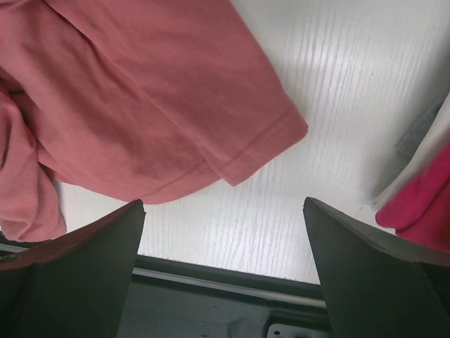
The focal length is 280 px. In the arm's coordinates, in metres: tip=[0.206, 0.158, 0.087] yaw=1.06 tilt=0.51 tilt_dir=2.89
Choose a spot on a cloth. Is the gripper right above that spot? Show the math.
Cloth: at (150, 100)
Where the gripper would land: (235, 164)
Error right in the image ~ -0.063 m
Error up in the image ~ 0.046 m
Image right, in the arm's axes = (cos(yaw), sin(yaw)) = (cos(1.06), sin(1.06)) = (0.489, 0.872)
Image up, in the arm's axes = (-sin(yaw), cos(yaw)) = (-0.872, 0.489)
Move = error right * image right + error up * image up = -0.063 * (0.489, 0.872) + 0.046 * (-0.872, 0.489) = (-0.071, -0.032) m
Target = tip + move = (0.206, 0.158) + (-0.071, -0.032) = (0.135, 0.126) m
Length of the move = sqrt((-0.071)**2 + (-0.032)**2) = 0.078 m
Lined up (within 0.02 m)? 0.078 >= 0.02, so no
